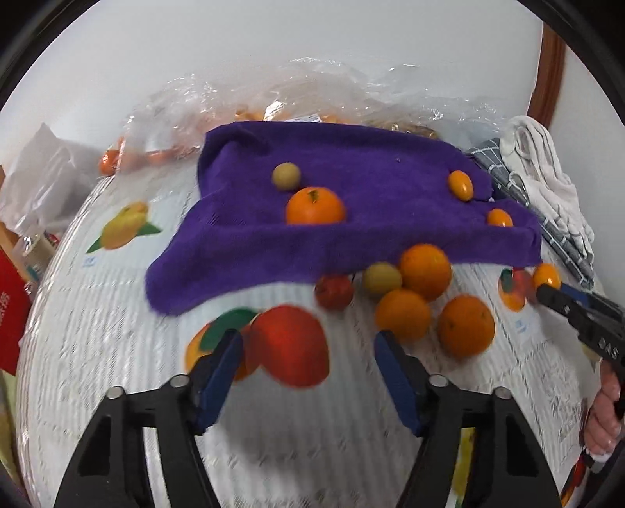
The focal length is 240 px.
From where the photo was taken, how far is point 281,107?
0.271m

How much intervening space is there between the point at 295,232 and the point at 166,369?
0.359 feet

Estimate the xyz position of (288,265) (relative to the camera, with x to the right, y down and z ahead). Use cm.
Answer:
(-1.3, -0.4, 14.5)

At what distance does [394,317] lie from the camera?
120 mm

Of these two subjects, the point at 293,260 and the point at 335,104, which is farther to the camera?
the point at 335,104

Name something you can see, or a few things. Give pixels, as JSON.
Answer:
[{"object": "patterned tablecloth", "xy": [98, 331]}]

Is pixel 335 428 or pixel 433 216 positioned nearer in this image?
pixel 335 428

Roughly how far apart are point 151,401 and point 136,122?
0.332m

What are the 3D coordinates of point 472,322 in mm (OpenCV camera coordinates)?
(95, 30, 114)

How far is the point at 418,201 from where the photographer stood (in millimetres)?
224

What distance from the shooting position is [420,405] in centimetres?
6.4

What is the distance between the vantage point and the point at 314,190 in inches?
6.06

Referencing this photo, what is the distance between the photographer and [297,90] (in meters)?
0.270

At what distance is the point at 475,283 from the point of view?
0.551 feet

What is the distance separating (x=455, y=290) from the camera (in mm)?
162

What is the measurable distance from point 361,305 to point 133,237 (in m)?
0.197

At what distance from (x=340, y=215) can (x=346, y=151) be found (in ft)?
0.586
